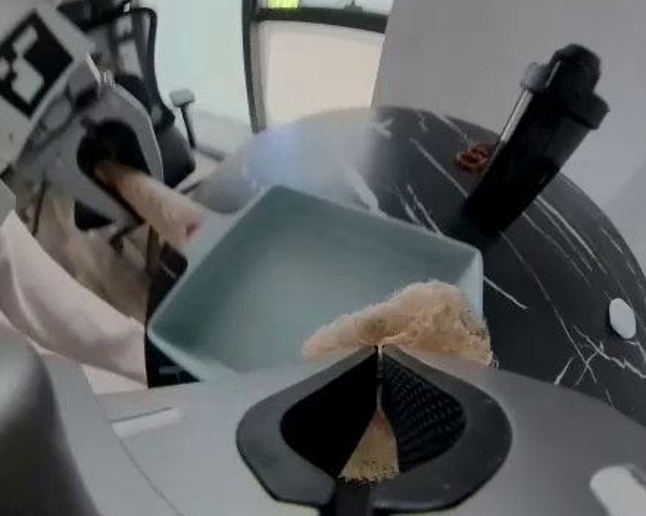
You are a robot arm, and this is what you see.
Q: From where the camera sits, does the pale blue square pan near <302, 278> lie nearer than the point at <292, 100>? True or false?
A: true
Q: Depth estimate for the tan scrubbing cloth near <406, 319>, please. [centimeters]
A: 11.1 cm
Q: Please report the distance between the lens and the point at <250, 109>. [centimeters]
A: 134.6 cm
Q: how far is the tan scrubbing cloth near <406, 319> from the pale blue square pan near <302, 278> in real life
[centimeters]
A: 9.7 cm
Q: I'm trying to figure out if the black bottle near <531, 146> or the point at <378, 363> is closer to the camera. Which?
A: the point at <378, 363>
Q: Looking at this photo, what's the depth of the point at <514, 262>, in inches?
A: 7.6 in
